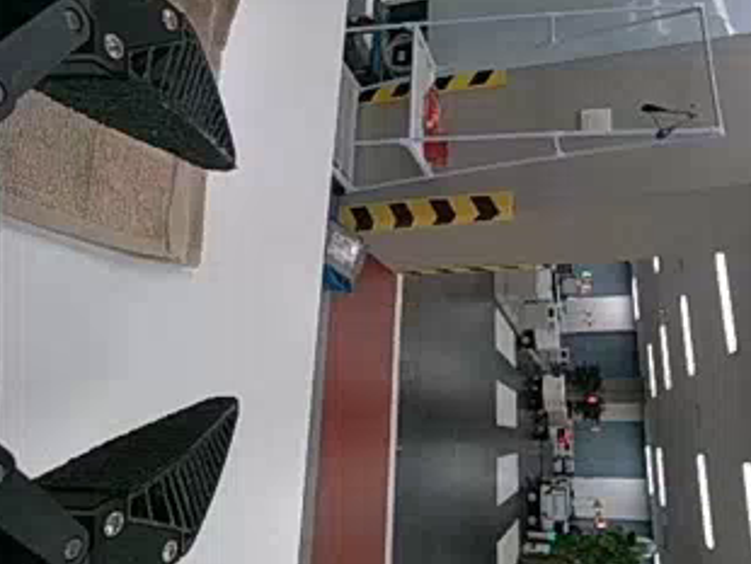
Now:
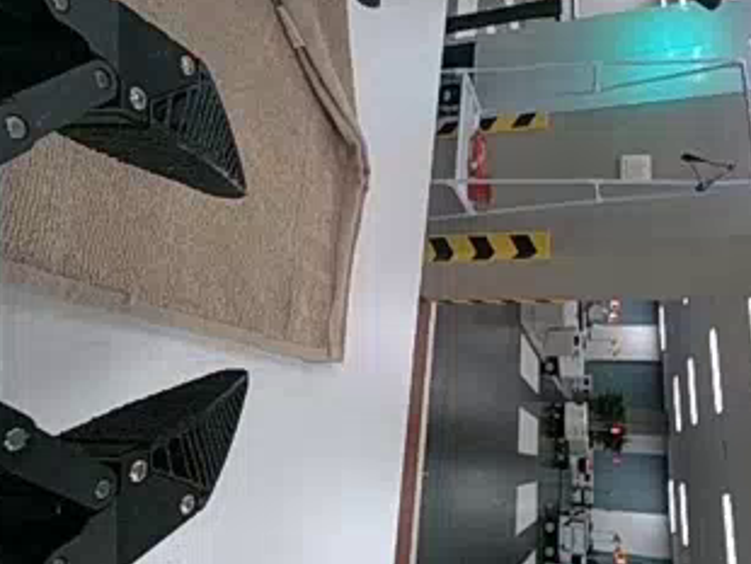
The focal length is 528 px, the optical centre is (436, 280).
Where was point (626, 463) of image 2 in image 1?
[604, 431]
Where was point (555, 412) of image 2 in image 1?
[534, 385]
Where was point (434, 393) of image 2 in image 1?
[404, 370]
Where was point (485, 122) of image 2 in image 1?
[441, 80]
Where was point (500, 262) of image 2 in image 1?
[461, 225]
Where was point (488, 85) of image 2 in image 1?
[442, 42]
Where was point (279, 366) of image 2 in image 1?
[85, 254]
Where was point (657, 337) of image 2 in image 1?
[631, 307]
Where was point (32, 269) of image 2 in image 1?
out of view
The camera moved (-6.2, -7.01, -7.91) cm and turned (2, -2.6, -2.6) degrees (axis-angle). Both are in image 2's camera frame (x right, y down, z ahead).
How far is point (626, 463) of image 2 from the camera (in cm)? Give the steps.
In image 1: (604, 431)
Lens distortion: small
Without the rotation = (604, 431) rotated by (-2, 2.6, 2.6) degrees = (625, 462)
Parallax in x = 625 - 626 = -1 px, too small to triangulate
Estimated depth: about 1318.1 cm
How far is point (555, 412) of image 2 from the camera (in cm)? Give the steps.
In image 1: (534, 385)
Lens distortion: small
Without the rotation = (534, 385) rotated by (-2, 2.6, 2.6) degrees = (554, 410)
Parallax in y = 410 - 412 = -2 px, too small to triangulate
Estimated depth: about 1040.0 cm
